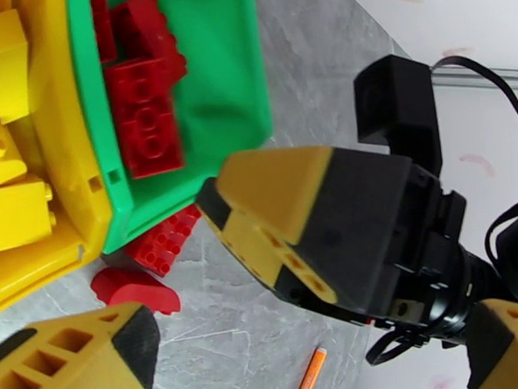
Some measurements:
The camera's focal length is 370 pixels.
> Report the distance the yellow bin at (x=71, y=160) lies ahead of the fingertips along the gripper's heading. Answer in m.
0.061 meters
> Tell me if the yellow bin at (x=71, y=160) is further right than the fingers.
no
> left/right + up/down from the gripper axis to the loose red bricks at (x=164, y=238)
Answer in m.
left by 0.107 meters, then down by 0.082 meters
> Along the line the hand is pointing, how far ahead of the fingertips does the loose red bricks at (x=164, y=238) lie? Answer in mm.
124 millimeters
